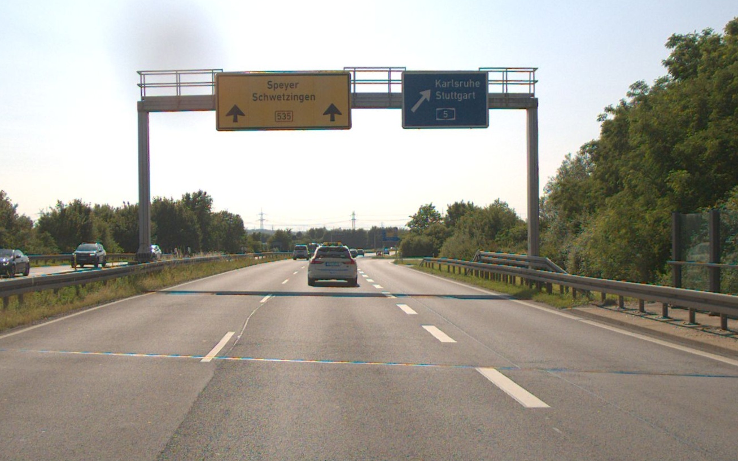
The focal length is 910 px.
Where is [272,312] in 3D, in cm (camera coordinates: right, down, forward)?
(-212, 173, 1996)

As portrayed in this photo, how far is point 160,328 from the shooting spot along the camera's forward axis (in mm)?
16477

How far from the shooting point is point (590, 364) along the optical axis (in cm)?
1203

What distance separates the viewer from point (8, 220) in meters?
68.4

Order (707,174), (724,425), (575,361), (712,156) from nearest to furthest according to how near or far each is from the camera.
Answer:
(724,425)
(575,361)
(712,156)
(707,174)

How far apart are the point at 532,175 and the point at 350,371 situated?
26.0 m

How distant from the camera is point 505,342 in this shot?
14693 millimetres

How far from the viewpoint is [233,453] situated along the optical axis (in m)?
6.65

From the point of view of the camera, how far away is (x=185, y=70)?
35.1 metres

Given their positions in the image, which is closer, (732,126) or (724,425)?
(724,425)

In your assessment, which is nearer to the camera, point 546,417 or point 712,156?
point 546,417

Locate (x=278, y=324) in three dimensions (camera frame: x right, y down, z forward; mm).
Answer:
(-1743, 1717, 17480)

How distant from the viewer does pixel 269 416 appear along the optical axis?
809cm

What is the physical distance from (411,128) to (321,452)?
29.1 meters

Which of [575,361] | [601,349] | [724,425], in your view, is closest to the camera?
[724,425]

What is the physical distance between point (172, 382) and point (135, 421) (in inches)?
82.1

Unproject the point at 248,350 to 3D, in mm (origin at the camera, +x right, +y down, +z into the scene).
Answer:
(-1777, 1681, 13356)

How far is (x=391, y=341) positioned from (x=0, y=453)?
28.4ft

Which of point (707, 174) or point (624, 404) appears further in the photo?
point (707, 174)

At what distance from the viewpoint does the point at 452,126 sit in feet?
117

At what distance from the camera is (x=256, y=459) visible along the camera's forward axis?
21.3 feet

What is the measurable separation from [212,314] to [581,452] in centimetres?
1365

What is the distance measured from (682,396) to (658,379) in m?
1.19
